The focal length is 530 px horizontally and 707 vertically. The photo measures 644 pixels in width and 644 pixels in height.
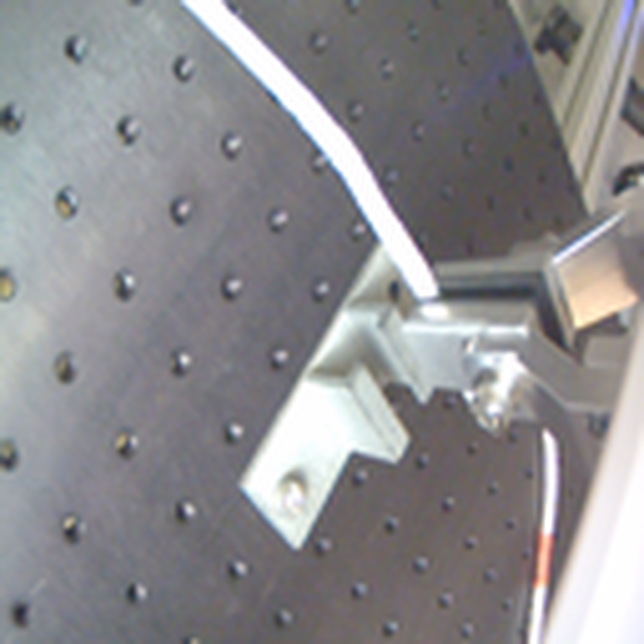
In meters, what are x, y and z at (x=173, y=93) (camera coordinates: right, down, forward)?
(-0.045, -0.053, 0.155)

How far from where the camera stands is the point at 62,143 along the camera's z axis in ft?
0.446

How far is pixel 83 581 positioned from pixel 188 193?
0.307 feet

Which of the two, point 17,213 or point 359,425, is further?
point 359,425

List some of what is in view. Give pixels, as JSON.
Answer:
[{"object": "cable", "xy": [289, 98]}]

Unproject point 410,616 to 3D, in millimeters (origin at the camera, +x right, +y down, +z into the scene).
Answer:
(40, 96, 214)

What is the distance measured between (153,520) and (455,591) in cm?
14.9

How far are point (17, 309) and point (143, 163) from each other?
0.161ft

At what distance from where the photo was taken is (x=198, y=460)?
0.525 ft

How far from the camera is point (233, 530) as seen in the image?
0.167 metres

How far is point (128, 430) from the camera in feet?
0.483

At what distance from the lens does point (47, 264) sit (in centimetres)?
13.4

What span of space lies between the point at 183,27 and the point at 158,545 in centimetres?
12.3

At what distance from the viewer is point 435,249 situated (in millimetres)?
223

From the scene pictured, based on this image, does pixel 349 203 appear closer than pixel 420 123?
Yes

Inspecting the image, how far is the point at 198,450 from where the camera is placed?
16.0 cm

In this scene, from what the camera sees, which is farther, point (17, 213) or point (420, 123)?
point (420, 123)

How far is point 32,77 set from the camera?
0.130 m
